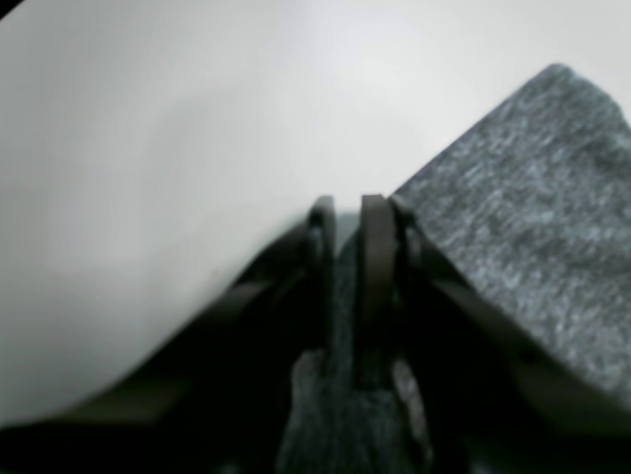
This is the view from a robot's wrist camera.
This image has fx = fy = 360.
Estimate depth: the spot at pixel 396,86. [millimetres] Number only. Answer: 136
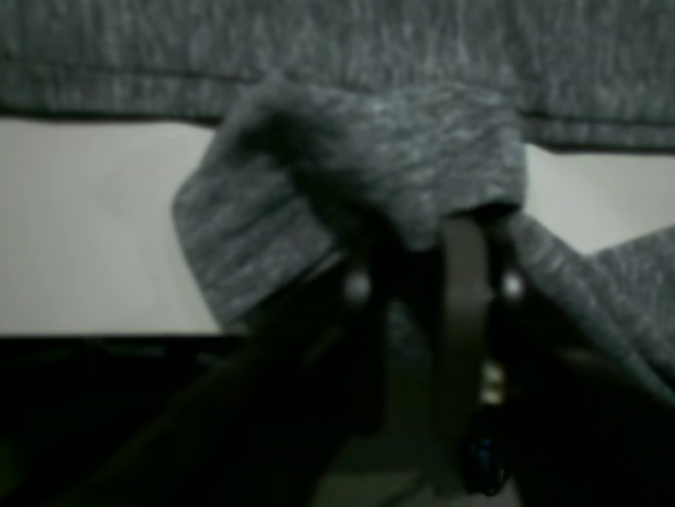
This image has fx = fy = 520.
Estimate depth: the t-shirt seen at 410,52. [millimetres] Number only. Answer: 123
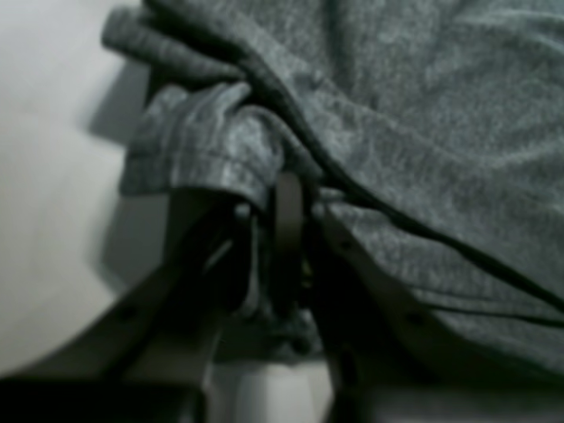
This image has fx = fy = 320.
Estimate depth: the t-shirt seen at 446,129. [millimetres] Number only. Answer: 178
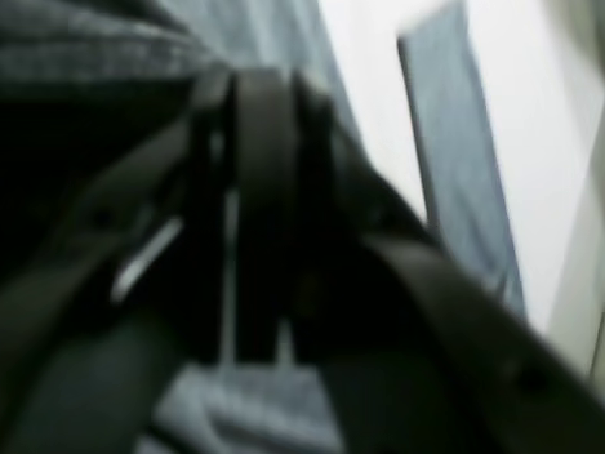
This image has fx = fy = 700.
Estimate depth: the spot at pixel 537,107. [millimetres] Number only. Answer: 622
